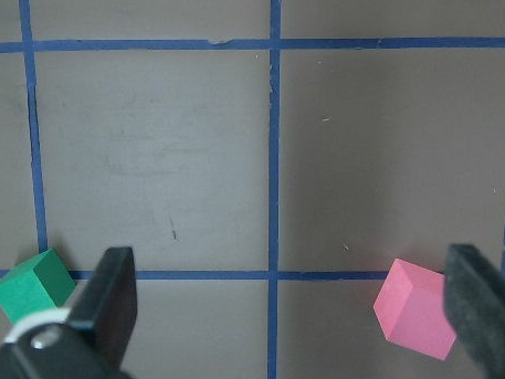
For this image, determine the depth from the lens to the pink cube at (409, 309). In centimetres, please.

47 cm.

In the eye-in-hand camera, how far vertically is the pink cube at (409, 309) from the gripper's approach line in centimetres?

18 cm down.

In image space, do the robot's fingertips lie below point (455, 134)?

Yes.

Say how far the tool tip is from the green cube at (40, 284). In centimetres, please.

40 cm.

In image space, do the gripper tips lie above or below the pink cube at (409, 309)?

Above.

